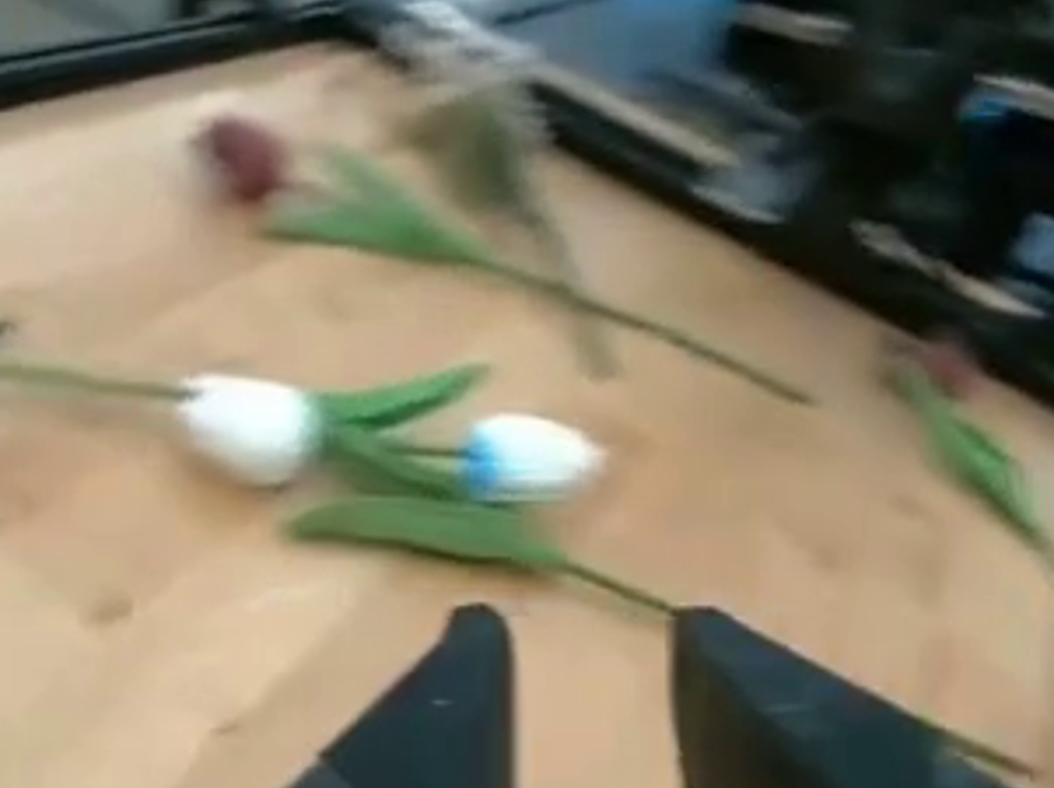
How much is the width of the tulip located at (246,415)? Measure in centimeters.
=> 3.2 cm.
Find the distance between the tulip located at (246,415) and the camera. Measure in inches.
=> 15.0 in.
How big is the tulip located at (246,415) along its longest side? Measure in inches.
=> 1.9 in.
